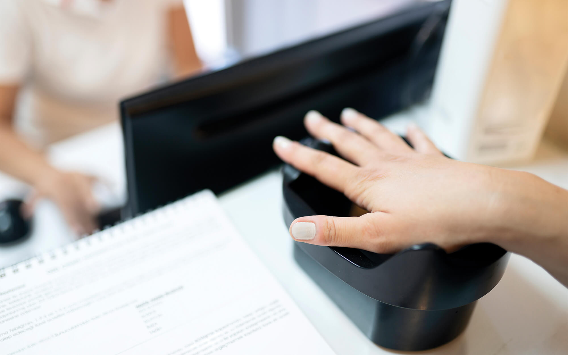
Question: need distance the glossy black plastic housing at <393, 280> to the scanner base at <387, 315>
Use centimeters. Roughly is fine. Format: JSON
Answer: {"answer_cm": 4}

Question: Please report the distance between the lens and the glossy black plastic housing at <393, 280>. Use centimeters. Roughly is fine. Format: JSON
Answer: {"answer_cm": 34}

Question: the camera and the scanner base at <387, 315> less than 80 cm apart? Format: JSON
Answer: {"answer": true}

